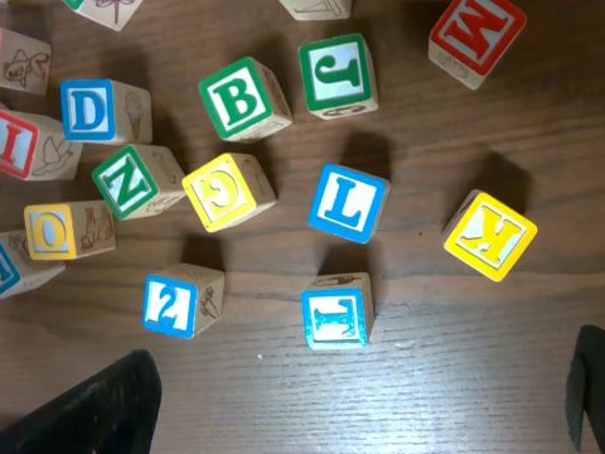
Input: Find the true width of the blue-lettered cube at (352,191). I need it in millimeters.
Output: 30
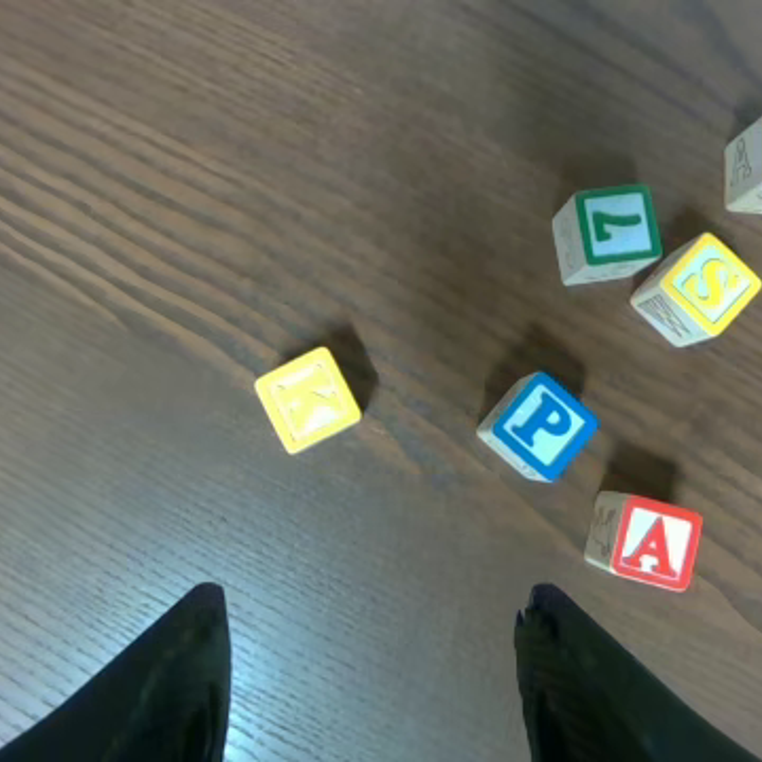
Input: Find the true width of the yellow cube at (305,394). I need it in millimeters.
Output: 29
